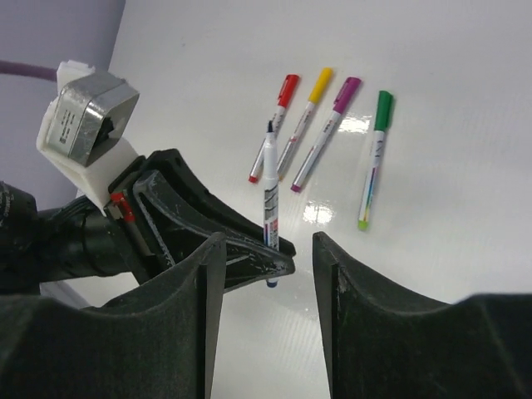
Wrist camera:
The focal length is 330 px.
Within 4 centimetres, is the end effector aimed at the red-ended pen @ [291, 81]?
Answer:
No.
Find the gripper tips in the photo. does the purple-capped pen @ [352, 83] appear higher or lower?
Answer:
Higher.
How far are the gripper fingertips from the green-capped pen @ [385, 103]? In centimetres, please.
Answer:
24.2 centimetres.
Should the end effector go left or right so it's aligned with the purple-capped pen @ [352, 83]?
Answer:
Right.
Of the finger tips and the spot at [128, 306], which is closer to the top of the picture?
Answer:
The finger tips.
